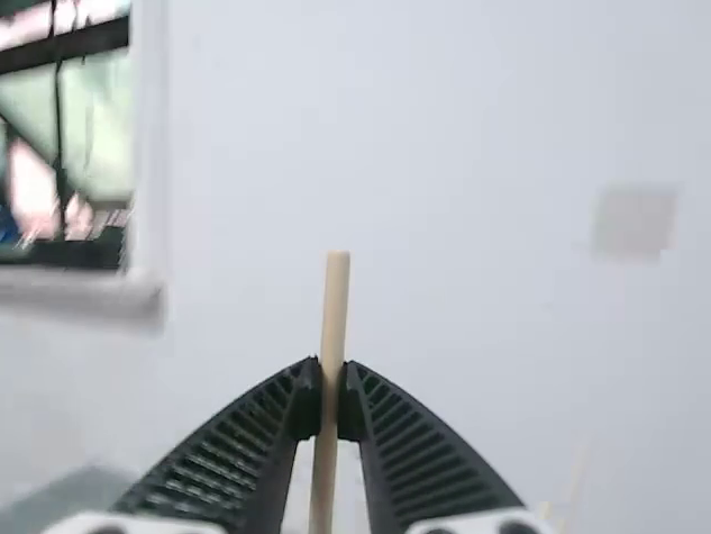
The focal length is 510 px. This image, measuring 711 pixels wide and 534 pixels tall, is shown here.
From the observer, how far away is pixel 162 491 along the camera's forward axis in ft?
0.273

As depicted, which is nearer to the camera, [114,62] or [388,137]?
[388,137]

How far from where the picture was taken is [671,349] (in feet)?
1.314

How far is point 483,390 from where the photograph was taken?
1.559ft

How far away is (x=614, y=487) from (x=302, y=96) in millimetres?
475

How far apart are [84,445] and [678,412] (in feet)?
2.478

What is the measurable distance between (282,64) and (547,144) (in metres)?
0.292

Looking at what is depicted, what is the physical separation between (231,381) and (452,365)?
10.89 inches

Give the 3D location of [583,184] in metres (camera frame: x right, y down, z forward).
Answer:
(0.190, -0.068, 0.419)

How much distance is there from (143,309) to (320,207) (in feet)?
0.989

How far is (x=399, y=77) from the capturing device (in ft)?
1.607

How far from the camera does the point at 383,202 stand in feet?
1.654

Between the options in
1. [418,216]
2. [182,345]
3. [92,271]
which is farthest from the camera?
[92,271]

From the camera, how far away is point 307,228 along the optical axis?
1.797ft

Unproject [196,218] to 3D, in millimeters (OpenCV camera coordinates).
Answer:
(-194, -59, 621)

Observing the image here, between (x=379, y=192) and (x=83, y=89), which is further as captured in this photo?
(x=83, y=89)

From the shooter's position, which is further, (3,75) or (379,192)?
(3,75)

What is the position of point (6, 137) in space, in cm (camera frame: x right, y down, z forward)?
(-70.7, -26.2, 104.1)

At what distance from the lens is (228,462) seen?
0.298 ft

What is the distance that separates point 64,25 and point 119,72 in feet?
0.636

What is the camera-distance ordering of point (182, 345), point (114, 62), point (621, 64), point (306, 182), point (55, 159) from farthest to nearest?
point (55, 159) > point (114, 62) > point (182, 345) > point (306, 182) > point (621, 64)

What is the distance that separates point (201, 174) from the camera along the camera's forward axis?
2.006ft

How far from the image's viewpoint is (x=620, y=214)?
0.406m
